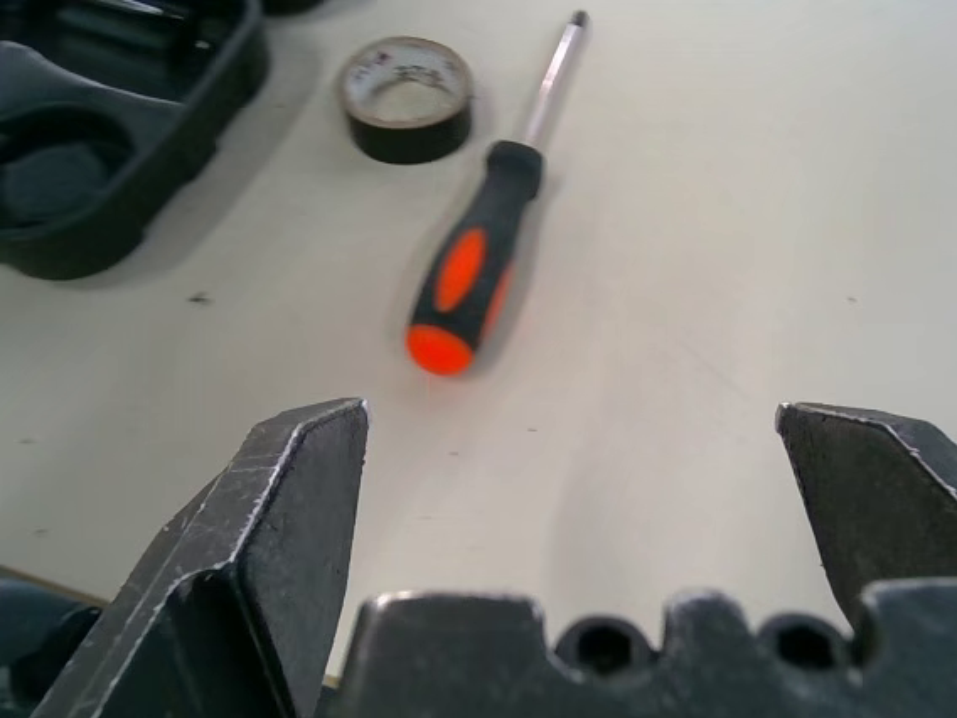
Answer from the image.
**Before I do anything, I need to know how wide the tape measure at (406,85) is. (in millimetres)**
49

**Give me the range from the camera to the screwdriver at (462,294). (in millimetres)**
212

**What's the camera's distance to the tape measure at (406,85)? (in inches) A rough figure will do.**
11

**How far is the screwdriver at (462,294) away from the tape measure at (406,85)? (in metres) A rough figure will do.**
0.11

